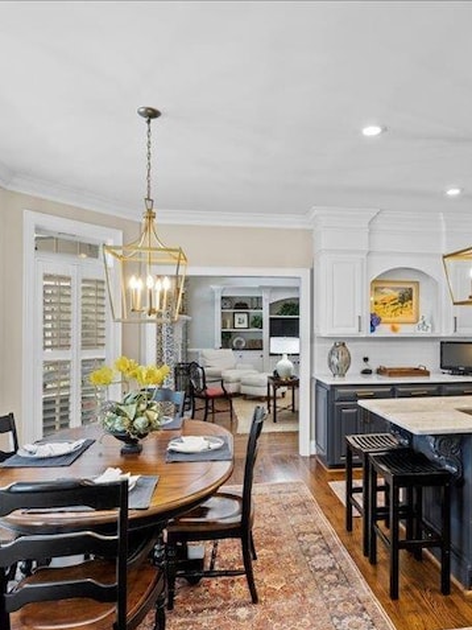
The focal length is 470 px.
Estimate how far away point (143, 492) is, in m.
1.891
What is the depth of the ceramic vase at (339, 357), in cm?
496.5
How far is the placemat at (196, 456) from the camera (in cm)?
239.8
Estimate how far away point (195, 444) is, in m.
2.551
